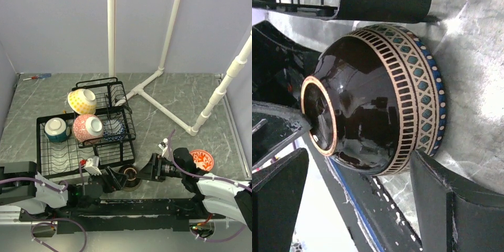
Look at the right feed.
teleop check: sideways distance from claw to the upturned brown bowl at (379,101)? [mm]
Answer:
right 11mm
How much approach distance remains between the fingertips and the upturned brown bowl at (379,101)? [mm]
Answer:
about 13mm
